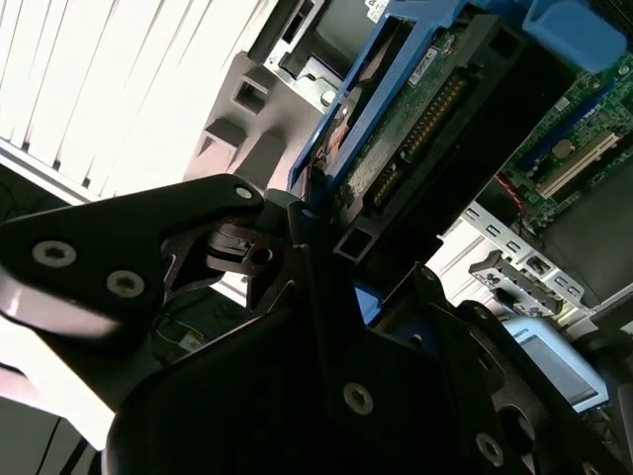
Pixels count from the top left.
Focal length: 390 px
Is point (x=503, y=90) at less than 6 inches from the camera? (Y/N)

Y

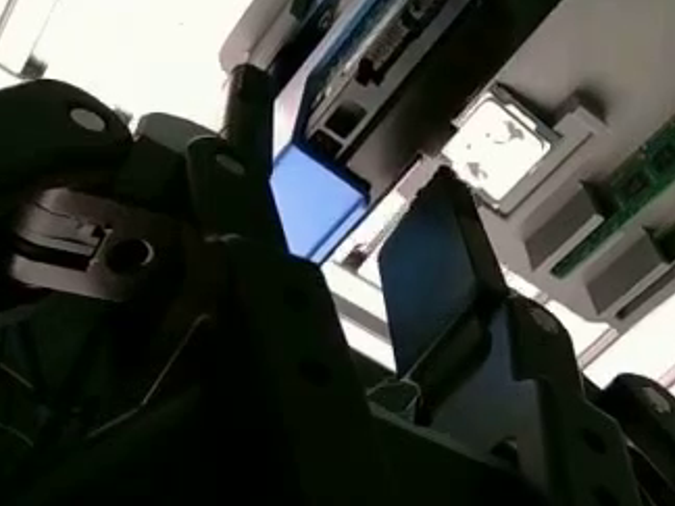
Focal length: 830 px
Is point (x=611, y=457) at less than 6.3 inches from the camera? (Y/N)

Y

